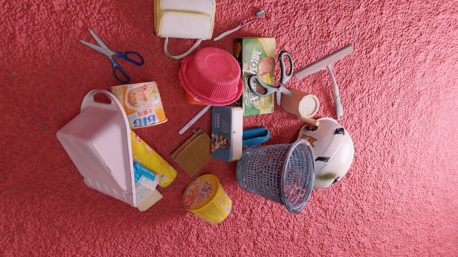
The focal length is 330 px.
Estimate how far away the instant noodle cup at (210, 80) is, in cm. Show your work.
Opposite edges: (178, 75), (240, 75)
True size across the view ≈ 17.3 cm
Size in the image = 240 - 178 = 62 px
Depth = focal length × true size / size in the image = 330 × 17.3 / 62 = 92.1 cm
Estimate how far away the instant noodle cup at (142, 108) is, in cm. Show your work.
Opposite edges: (132, 83), (145, 127)
True size across the view ≈ 12.2 cm
Size in the image = √((145 - 132)² + (127 - 83)²) = 46 px
Depth = focal length × true size / size in the image = 330 × 12.2 / 46 = 87.5 cm
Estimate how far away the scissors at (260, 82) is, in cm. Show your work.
Opposite edges: (250, 90), (292, 57)
True size across the view ≈ 16.2 cm
Size in the image = √((292 - 250)² + (90 - 57)²) = 53 px
Depth = focal length × true size / size in the image = 330 × 16.2 / 53 = 100.9 cm
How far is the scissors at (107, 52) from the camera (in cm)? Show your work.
Opposite edges: (79, 40), (130, 80)
True size across the view ≈ 17.6 cm
Size in the image = √((130 - 79)² + (80 - 40)²) = 65 px
Depth = focal length × true size / size in the image = 330 × 17.6 / 65 = 89.4 cm
